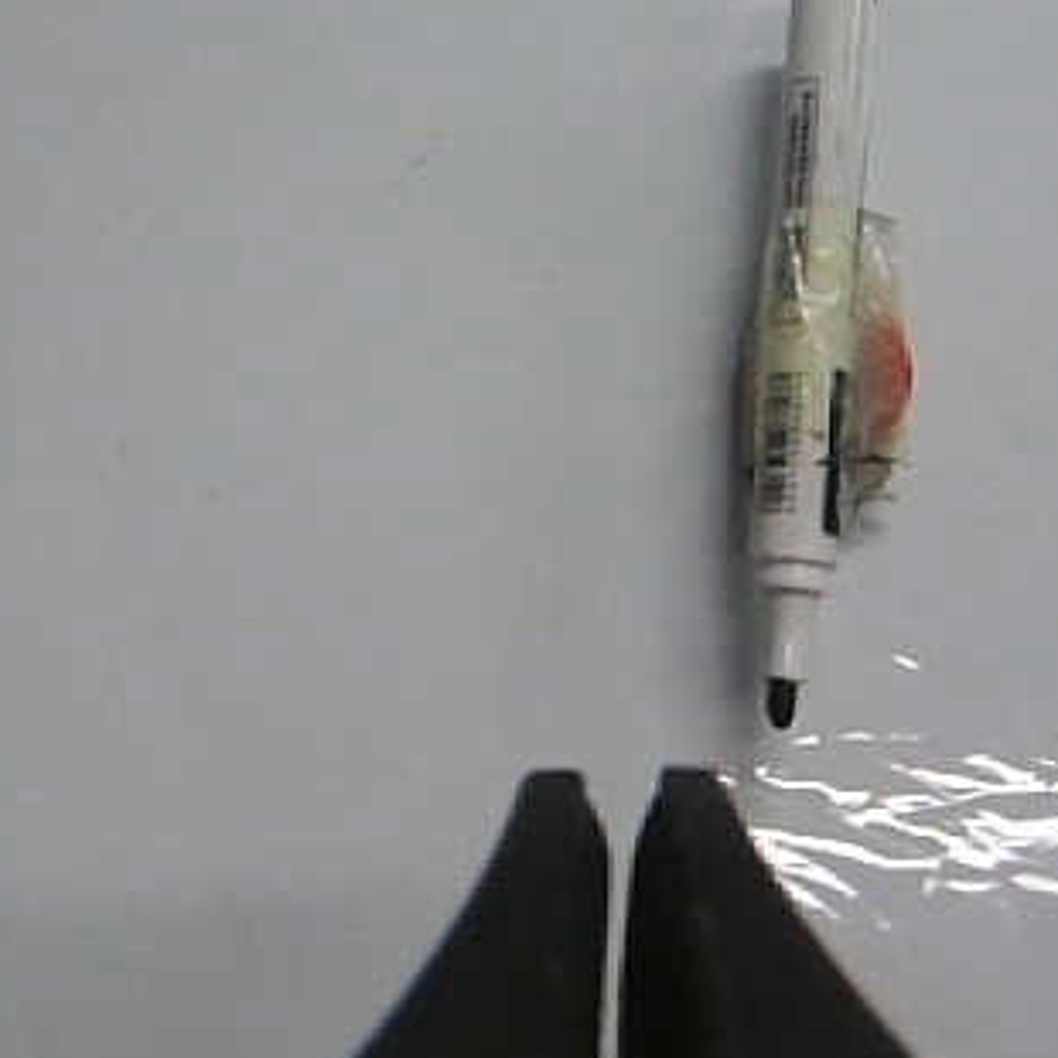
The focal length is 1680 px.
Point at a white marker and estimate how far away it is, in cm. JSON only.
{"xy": [803, 325], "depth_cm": 27.5}
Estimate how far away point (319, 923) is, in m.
0.27
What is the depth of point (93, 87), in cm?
31.2
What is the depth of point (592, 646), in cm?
28.5
